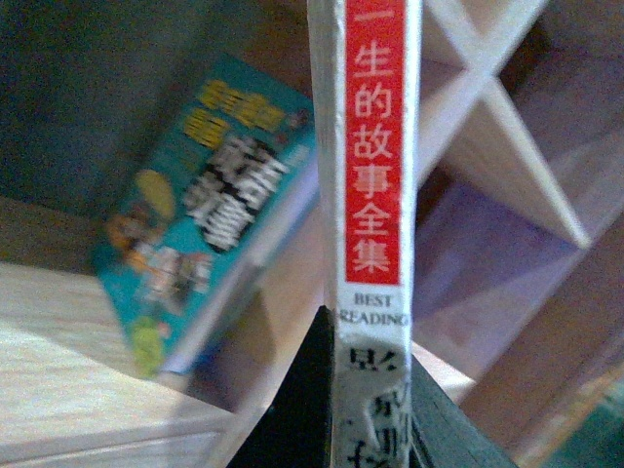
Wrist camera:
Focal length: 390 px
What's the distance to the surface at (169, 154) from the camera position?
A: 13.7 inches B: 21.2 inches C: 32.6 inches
A
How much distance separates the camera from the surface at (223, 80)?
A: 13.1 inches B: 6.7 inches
A
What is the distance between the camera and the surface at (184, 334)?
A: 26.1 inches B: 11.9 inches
B
